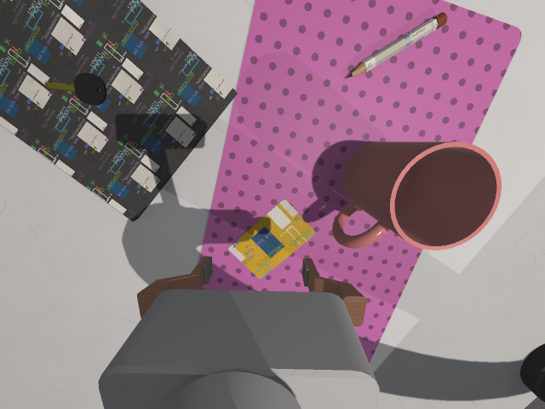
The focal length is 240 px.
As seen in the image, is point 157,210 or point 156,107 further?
point 157,210

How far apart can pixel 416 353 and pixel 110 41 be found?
48.3cm

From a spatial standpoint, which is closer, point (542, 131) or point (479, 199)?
point (479, 199)

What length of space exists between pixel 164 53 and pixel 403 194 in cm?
26.4

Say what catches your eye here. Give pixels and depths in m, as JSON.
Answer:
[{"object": "card", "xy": [272, 239], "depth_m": 0.264}, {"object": "pencil", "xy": [401, 43], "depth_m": 0.210}, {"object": "mug", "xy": [425, 195], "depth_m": 0.217}, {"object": "book", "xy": [136, 106], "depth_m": 0.216}, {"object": "key", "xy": [84, 88], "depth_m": 0.208}]

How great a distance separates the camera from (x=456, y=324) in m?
0.302

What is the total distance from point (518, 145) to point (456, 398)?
1.140 ft

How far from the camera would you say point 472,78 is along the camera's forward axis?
8.93 inches

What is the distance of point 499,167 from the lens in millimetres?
251

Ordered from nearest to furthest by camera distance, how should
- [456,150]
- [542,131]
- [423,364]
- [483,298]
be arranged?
[456,150], [542,131], [483,298], [423,364]

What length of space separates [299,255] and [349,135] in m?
0.139

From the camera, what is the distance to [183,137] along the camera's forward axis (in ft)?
0.733

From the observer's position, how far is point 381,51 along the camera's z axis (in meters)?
0.212

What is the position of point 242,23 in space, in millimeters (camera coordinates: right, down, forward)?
(-27, -162, 212)

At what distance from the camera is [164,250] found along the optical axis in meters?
0.267

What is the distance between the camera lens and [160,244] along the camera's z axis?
0.265 meters

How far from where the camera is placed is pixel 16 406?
32.0 cm

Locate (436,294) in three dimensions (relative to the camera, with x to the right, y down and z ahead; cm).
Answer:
(20.1, 11.0, 29.0)
